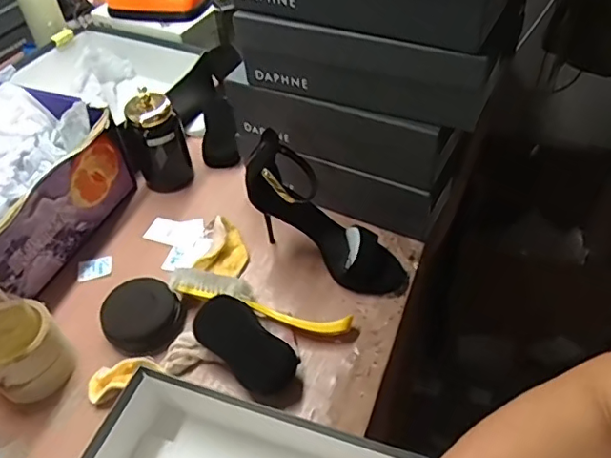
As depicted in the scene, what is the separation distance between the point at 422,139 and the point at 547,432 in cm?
36.5

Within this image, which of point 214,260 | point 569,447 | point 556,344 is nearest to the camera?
point 569,447

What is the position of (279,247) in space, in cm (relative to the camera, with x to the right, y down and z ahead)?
(-3.6, 2.6, 76.9)

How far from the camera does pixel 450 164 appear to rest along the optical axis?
2.387ft

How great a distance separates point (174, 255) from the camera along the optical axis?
0.770 meters

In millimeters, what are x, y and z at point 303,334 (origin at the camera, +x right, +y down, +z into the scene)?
(-2, 126, 664)

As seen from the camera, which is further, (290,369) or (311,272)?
(311,272)

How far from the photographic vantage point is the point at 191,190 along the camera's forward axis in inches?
33.75

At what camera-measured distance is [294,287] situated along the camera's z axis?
722 mm

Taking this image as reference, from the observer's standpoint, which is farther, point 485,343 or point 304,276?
point 485,343

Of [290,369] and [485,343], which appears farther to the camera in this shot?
[485,343]

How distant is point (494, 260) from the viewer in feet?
3.888

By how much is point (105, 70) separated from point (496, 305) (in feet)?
3.129

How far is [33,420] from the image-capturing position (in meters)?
0.624

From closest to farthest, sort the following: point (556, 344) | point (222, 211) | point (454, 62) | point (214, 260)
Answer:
1. point (454, 62)
2. point (214, 260)
3. point (222, 211)
4. point (556, 344)

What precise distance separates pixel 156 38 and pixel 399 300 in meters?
0.647

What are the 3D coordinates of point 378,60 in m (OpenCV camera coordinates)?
(0.079, -0.182, 0.594)

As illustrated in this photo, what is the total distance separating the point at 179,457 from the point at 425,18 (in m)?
0.506

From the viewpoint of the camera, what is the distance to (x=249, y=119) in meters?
0.752

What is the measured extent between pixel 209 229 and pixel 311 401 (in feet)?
0.980

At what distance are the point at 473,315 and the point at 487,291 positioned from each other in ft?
0.228

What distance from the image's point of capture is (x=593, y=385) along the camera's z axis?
0.357 m

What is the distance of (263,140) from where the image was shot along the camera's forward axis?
0.645 metres
